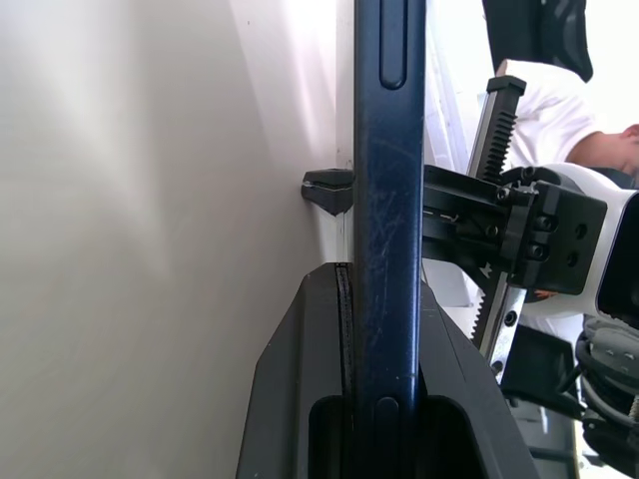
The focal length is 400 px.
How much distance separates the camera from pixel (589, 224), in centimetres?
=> The depth is 13.2 centimetres.
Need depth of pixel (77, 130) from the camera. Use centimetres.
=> 8.1 centimetres.
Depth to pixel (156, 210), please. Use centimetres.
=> It's about 9.2 centimetres away.
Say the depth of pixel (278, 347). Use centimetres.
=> Estimated at 6.7 centimetres.
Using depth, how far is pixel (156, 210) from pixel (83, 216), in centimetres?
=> They're about 1.6 centimetres apart.
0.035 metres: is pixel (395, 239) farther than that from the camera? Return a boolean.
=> True
